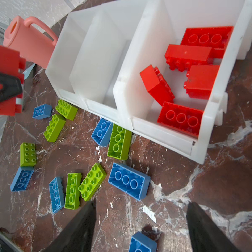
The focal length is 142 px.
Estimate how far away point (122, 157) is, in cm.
23.5
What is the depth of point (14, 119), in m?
0.568
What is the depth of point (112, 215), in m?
0.244
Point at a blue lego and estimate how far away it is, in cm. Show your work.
Position in the image: (142, 243)
Edge pixels: (130, 242), (155, 242)
Size in pixels = 155 - 130 = 25 px
True size ≈ 3.4 cm
Depth = focal length × true size / size in pixels = 142 × 3.4 / 25 = 19.3 cm
